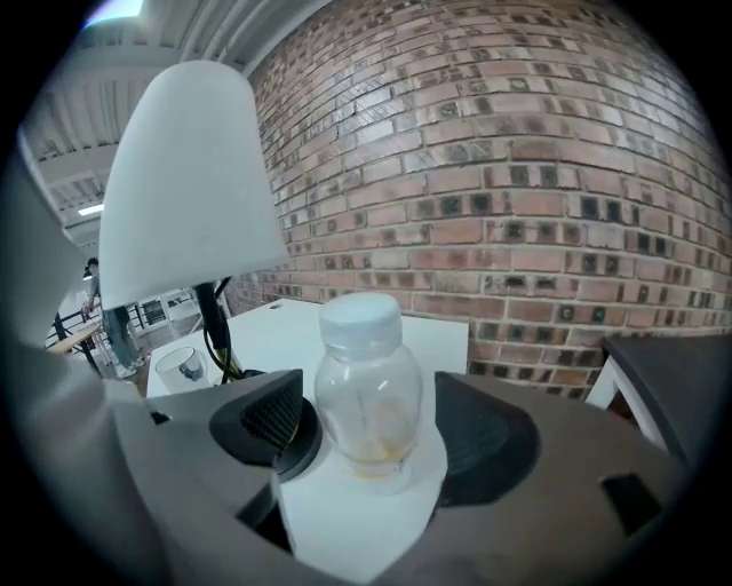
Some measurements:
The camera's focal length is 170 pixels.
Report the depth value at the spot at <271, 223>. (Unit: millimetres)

104 millimetres.

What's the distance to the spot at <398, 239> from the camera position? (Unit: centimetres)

43.8 centimetres.

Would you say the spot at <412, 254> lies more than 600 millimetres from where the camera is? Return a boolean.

False

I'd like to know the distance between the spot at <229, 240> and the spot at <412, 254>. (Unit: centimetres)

40.7 centimetres.

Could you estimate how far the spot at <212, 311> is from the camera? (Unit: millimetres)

116 millimetres.

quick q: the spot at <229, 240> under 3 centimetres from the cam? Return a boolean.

False

